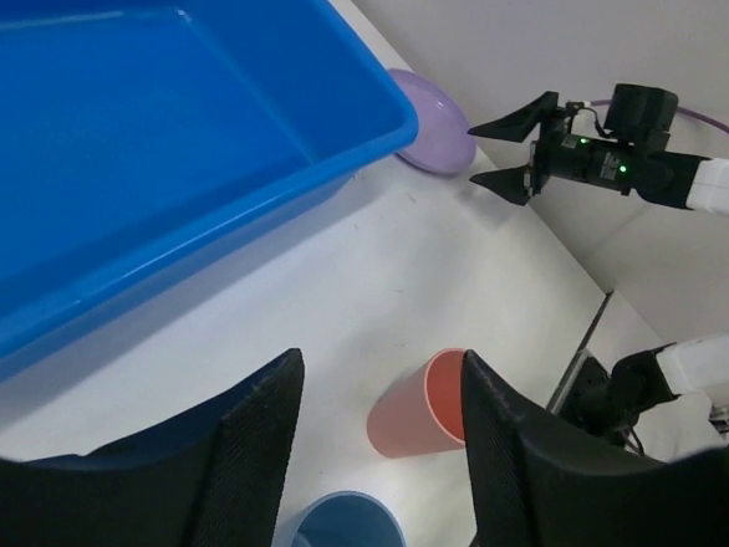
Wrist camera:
**So is the blue cup left of the fingers, or right of them?**
My answer: left.

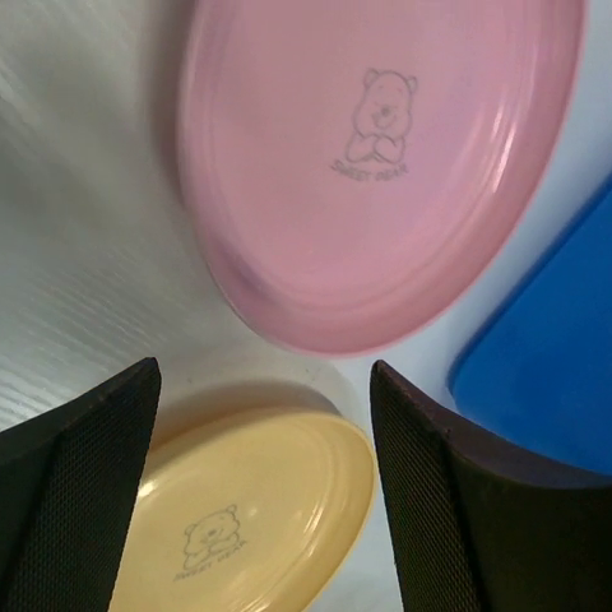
**So is the plate located at 367,140 left of the fingers, or right of them?**
My answer: right.

